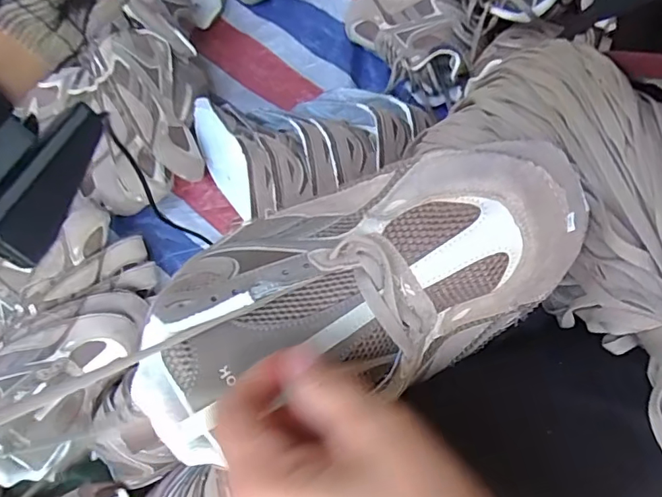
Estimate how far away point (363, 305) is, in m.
0.24
